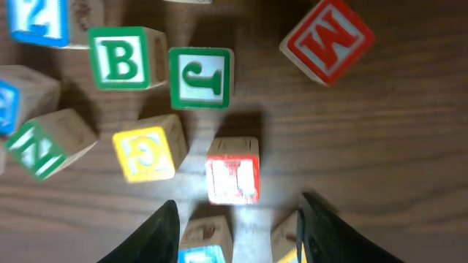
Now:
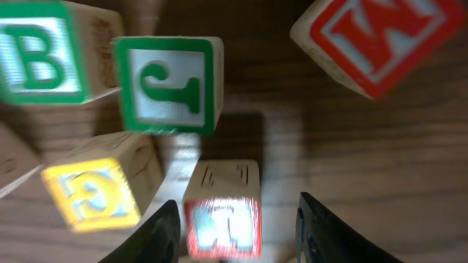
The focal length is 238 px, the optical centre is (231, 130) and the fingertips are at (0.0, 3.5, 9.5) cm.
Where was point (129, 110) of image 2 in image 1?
[175, 93]
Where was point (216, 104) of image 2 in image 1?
[230, 89]
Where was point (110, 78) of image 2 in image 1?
[160, 75]
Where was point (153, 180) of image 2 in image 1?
[182, 150]
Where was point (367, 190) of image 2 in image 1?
[337, 161]
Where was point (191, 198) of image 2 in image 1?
[211, 157]
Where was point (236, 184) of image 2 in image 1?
[242, 148]
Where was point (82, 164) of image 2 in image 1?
[139, 130]
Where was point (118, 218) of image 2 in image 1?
[159, 172]
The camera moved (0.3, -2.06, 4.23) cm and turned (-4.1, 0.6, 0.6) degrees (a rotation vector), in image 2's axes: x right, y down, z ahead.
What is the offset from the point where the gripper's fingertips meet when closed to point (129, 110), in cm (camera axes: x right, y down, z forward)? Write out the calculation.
Match in image 1: (175, 93)
Lens distortion: small
Without the rotation = (175, 93) rotated by (4.1, -0.6, -0.6) degrees = (171, 76)
Disparity in x = 171 - 129 = 42 px
Pixels from centre = 171 - 231 = -60 px
Depth = (focal length * move right - pixels from centre * move ahead) / disparity = (238 * 0.3 - (-60) * 4.23) / 42 = (71.4 - (-253.8)) / 42 = 325.2 / 42 = 7.7 cm
Right of the camera = (x - centre x) * depth / focal length = (129 - 231) * 7.7 / 238 = -3.3 cm
Down from the camera = (y - centre y) * depth / focal length = (110 - 130) * 7.7 / 238 = -0.6 cm
Offset = (right, down, depth) - fingertips = (-3.3, -0.6, 7.7) - (0.0, 3.5, 9.5) = (-3.3, -4.1, -1.8) cm
If I closed now, would that point be between the fingertips? no
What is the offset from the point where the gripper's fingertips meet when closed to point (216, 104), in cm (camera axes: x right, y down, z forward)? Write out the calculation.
Match in image 1: (230, 89)
Lens distortion: small
Without the rotation = (230, 89) rotated by (4.1, -0.6, -0.6) degrees = (227, 71)
Disparity in y = 71 - 104 = -33 px
Pixels from centre = 71 - 130 = -59 px
Depth = (focal length * move down - pixels from centre * move ahead) / disparity = (238 * (-2.06) - (-59) * 4.23) / (-33) = (-490.28 - (-249.57)) / (-33) = -240.71 / (-33) = 7.3 cm
Right of the camera = (x - centre x) * depth / focal length = (216 - 231) * 7.3 / 238 = -0.5 cm
Down from the camera = (y - centre y) * depth / focal length = (104 - 130) * 7.3 / 238 = -0.8 cm
Offset = (right, down, depth) - fingertips = (-0.5, -0.8, 7.3) - (0.0, 3.5, 9.5) = (-0.5, -4.3, -2.2) cm
If I closed now, would that point be between the fingertips? no
